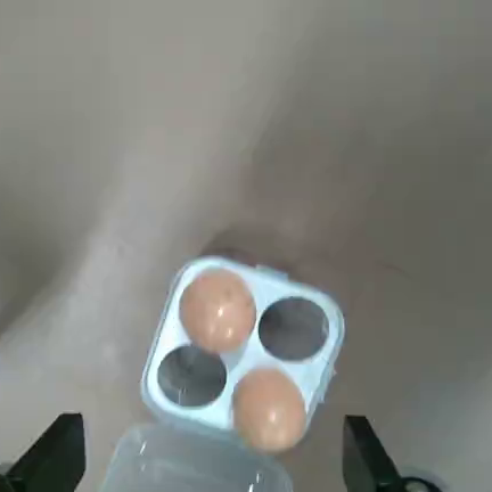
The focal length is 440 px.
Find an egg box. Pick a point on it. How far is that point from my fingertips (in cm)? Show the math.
Where the fingertips would meet: pixel (216, 423), depth ≈ 15.6 cm
Egg box: pixel (188, 382), depth ≈ 27.3 cm
Forward = object depth - fingertip depth = 27.3 - 15.6 = 11.7 cm
Right of the fingertips ≈ -2.3 cm
Down from the fingertips ≈ 1.3 cm
Total distance = sqrt(forward^2 + right^2 + down^2) = sqrt(11.7^2 + (-2.3)^2 + 1.3^2) = 12.0 cm
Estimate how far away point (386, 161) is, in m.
0.272
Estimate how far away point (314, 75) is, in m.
0.262
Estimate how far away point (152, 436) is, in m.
0.300
